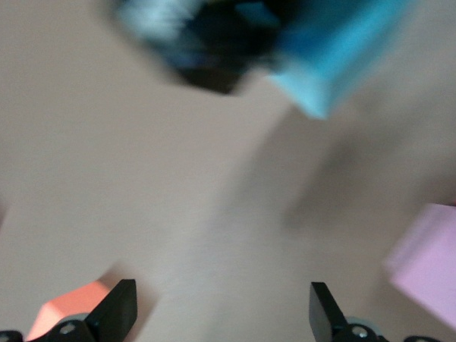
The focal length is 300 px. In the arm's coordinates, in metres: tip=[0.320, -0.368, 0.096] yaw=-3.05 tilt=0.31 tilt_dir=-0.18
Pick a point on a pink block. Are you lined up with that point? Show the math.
Pink block: at (434, 265)
Spot straight below the gripper: (265, 253)
Gap right in the image ≈ 0.125 m
Gap up in the image ≈ 0.005 m, ignoring height (the point only appears below the landing spot because of the viewpoint)
Image right, in the arm's axes = (cos(yaw), sin(yaw)) = (cos(-3.05), sin(-3.05)) = (-0.996, -0.091)
Image up, in the arm's axes = (-sin(yaw), cos(yaw)) = (0.091, -0.996)
Move = gap right × image right + gap up × image up = 0.125 × (-0.996, -0.091) + 0.005 × (0.091, -0.996) = (-0.124, -0.016) m
New position = tip + move = (0.320, -0.368) + (-0.124, -0.016) = (0.196, -0.384) m
Distance to move = √((-0.124)² + (-0.016)²) = 0.125 m
Lined up (within 0.02 m)? 0.125 ≥ 0.02, so no
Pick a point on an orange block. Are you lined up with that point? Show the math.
Orange block: at (82, 299)
Spot straight below the gripper: (265, 253)
Gap right in the image ≈ -0.176 m
Gap up in the image ≈ -0.047 m
Image right, in the arm's axes = (cos(yaw), sin(yaw)) = (cos(-3.05), sin(-3.05)) = (-0.996, -0.091)
Image up, in the arm's axes = (-sin(yaw), cos(yaw)) = (0.091, -0.996)
Move = gap right × image right + gap up × image up = -0.176 × (-0.996, -0.091) + (-0.047) × (0.091, -0.996) = (0.171, 0.063) m
New position = tip + move = (0.320, -0.368) + (0.171, 0.063) = (0.491, -0.305) m
Distance to move = √(0.171² + 0.063²) = 0.182 m
Lined up (within 0.02 m)? 0.182 ≥ 0.02, so no
